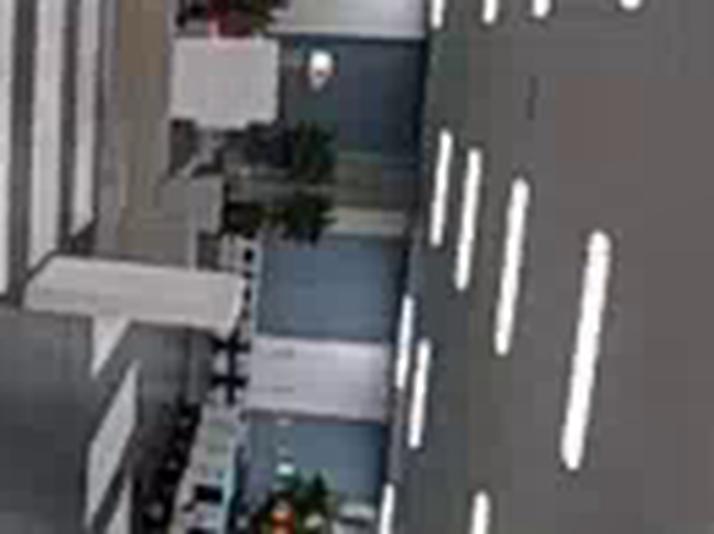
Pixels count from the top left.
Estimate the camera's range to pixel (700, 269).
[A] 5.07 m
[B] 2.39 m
A

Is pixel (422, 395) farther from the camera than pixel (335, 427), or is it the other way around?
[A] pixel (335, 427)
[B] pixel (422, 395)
A

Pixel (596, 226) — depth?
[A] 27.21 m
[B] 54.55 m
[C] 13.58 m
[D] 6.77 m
D

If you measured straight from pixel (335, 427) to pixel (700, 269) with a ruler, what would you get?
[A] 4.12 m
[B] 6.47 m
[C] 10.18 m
C

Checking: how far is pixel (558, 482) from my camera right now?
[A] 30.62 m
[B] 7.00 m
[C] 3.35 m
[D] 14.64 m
B

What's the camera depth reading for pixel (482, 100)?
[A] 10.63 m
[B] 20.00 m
A

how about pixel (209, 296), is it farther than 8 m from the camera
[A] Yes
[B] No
B

